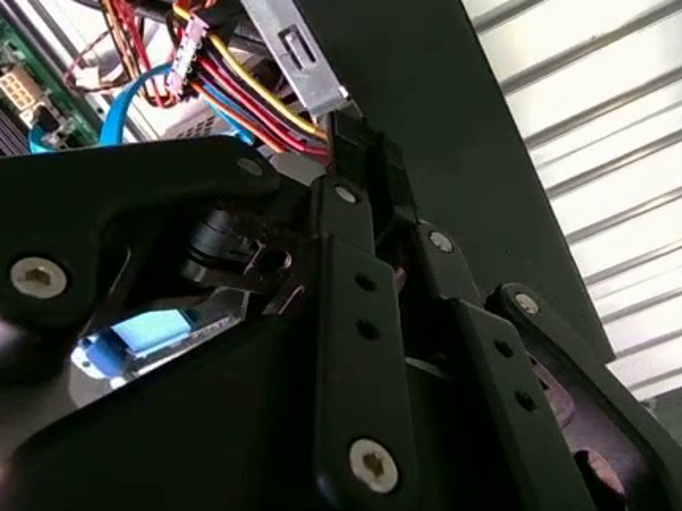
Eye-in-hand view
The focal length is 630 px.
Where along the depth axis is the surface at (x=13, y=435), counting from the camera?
Around 2.7 in.
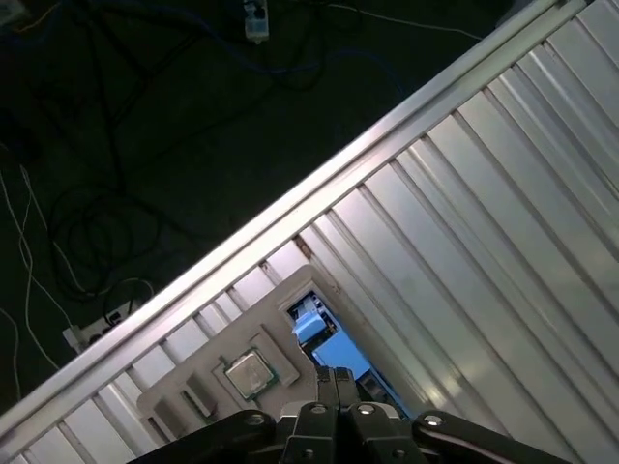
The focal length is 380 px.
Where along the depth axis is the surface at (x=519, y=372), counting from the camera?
Around 14.5 in.
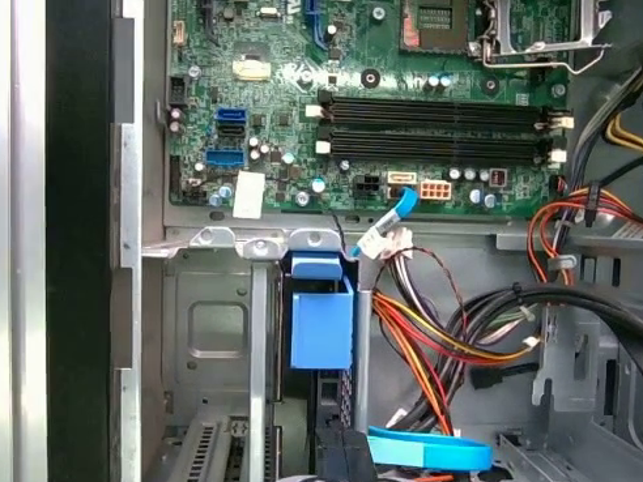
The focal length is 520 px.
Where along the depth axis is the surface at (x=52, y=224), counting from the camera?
Around 5.9 in.
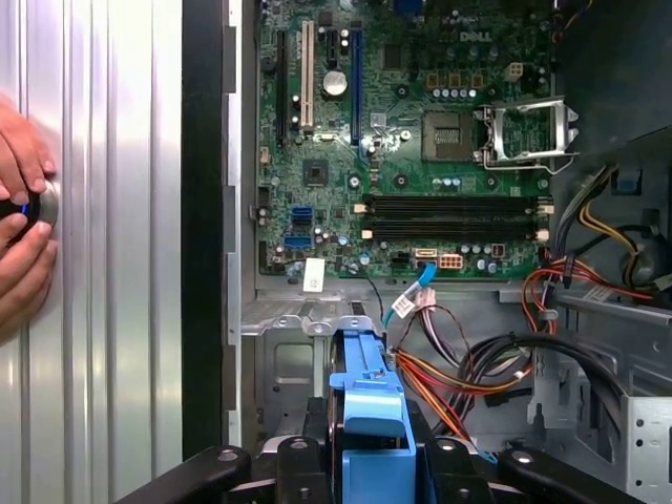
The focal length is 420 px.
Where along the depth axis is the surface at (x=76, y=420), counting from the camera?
Around 14.6 in.
